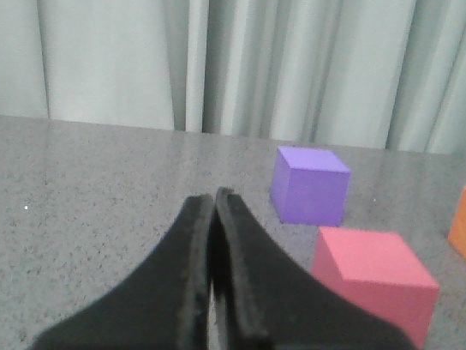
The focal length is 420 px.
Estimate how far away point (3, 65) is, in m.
0.628
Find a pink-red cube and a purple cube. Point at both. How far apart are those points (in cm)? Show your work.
Pink-red cube: at (374, 277), depth ≈ 25.5 cm
Purple cube: at (309, 186), depth ≈ 41.6 cm
Offset in the image plane ≈ 3.1 cm
Depth offset = 41.6 - 25.5 = 16.1 cm
Total distance = sqrt(offset in the image plane^2 + depth offset^2) = sqrt(3.1^2 + 16.1^2) = 16.4 cm
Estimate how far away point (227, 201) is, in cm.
10.8
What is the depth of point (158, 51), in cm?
64.1
